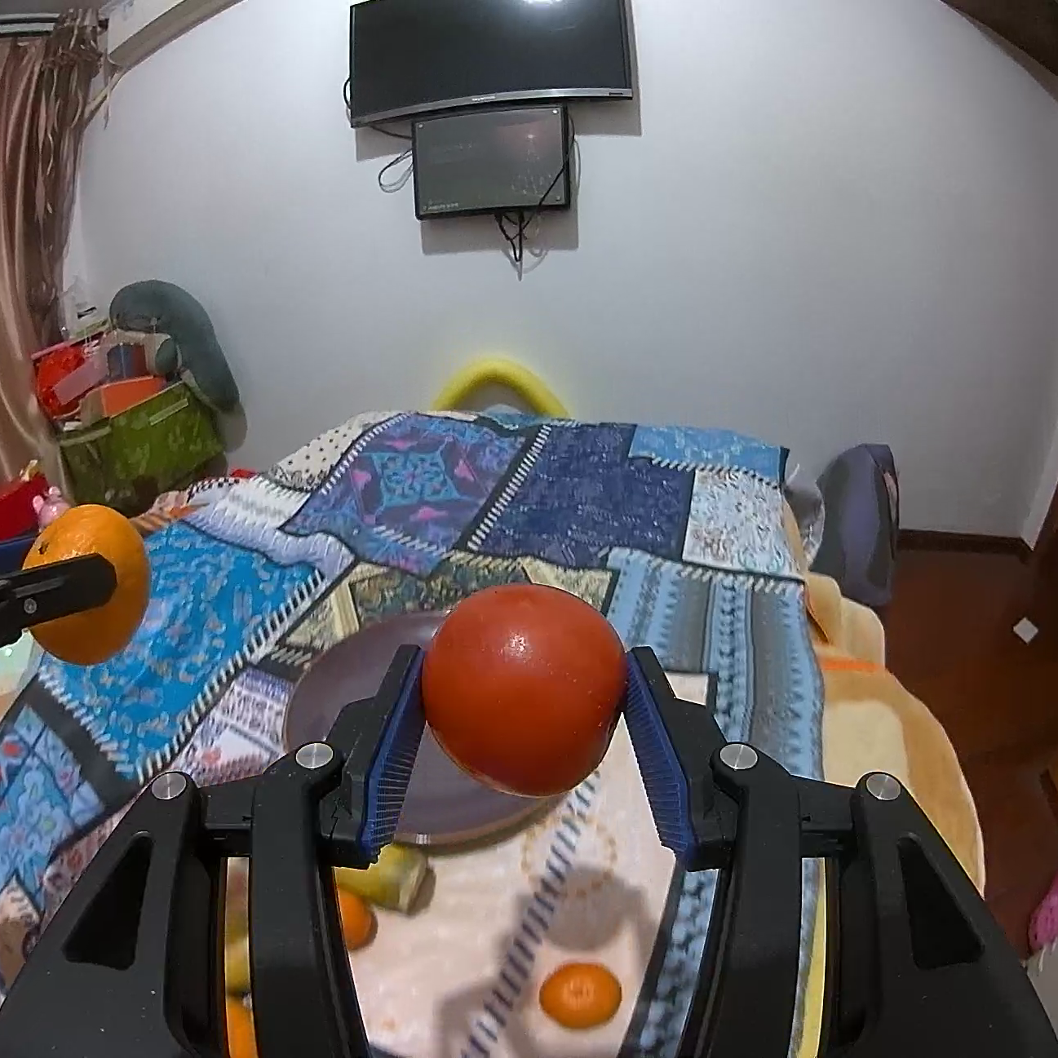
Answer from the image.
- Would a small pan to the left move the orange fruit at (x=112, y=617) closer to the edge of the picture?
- No.
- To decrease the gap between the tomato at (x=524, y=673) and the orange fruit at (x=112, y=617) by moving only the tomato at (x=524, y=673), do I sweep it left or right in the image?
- Left.
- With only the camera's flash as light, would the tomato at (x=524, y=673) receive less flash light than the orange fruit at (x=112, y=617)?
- No.
